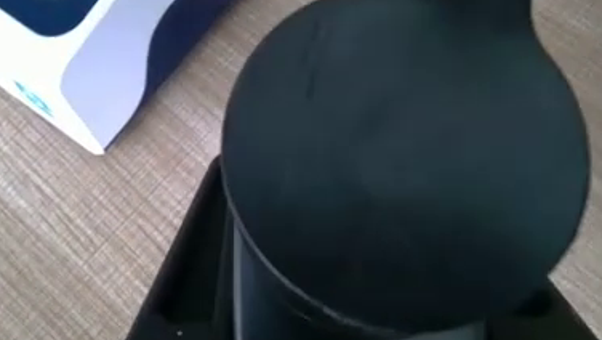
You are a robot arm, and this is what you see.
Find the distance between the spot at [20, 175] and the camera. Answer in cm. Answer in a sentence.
The spot at [20, 175] lies at roughly 20.2 centimetres from the camera.
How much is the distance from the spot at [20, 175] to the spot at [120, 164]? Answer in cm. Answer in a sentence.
The spot at [20, 175] and the spot at [120, 164] sit about 4.1 centimetres from each other.
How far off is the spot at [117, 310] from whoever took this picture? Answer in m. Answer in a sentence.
The depth of the spot at [117, 310] is 0.186 metres.
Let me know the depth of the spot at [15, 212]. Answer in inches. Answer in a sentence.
The spot at [15, 212] has a depth from the camera of 7.8 inches.
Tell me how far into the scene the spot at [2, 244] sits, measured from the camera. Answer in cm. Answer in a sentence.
The spot at [2, 244] is at a depth of 19.3 centimetres.
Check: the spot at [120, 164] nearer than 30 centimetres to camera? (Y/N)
Y
